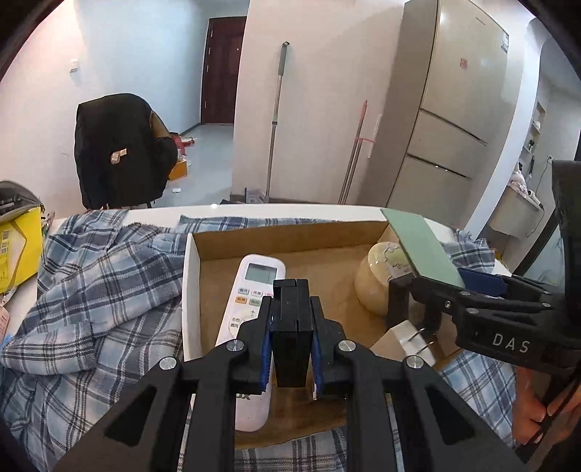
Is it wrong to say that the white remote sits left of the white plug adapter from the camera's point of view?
no
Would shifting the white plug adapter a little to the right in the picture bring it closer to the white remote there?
no
